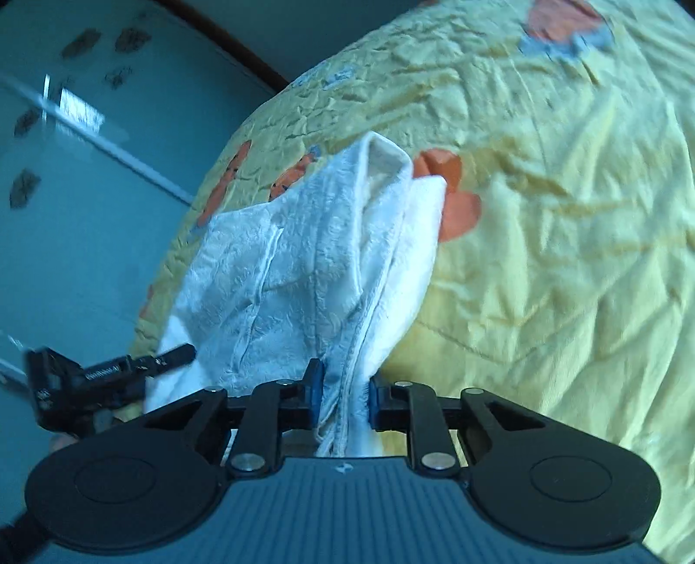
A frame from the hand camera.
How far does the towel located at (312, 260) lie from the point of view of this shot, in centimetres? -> About 17.2 centimetres from the camera.
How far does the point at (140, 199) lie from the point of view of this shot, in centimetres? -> About 87.0 centimetres from the camera.
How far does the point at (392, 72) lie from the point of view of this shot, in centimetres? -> About 31.9 centimetres from the camera.
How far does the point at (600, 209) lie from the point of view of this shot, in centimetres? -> About 11.7 centimetres from the camera.
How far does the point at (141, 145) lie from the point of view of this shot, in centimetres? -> About 88.4 centimetres from the camera.
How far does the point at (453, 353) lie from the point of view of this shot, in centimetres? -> About 14.4 centimetres from the camera.
